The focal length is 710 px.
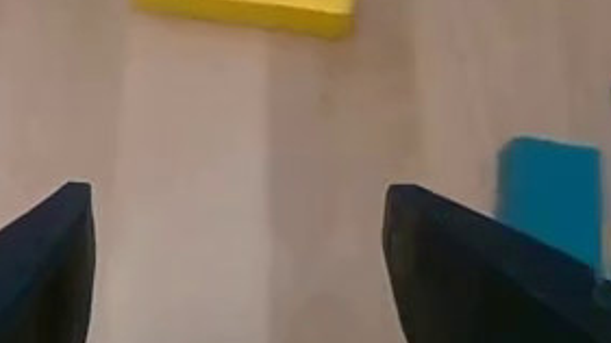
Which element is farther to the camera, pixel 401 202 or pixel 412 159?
pixel 412 159

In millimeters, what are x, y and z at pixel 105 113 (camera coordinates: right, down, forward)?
(-64, -18, 218)

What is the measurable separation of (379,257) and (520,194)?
0.04 m

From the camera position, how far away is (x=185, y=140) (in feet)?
0.71

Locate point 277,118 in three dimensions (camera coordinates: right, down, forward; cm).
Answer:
(-0.9, -1.7, 22.2)

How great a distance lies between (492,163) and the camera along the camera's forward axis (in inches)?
8.79

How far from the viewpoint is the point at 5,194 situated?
8.11 inches

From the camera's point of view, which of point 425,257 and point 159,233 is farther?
point 159,233

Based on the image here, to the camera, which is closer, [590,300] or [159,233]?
[590,300]

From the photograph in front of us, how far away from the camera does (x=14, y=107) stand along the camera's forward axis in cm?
21.5

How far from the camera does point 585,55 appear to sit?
0.24 metres

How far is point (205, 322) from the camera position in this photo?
0.20m

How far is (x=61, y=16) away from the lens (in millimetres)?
227

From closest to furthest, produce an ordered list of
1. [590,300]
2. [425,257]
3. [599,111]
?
[590,300], [425,257], [599,111]

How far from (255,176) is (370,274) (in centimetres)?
4.3

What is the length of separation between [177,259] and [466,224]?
0.411 ft

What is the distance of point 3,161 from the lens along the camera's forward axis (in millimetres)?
209

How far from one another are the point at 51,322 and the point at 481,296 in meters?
0.05

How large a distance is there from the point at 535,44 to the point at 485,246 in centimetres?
16.6

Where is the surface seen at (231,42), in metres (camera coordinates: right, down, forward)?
(-0.025, -0.043, 0.229)

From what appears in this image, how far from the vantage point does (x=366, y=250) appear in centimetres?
21.1

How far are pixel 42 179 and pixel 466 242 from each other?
0.510 ft

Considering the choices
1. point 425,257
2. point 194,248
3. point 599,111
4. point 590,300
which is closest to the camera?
point 590,300
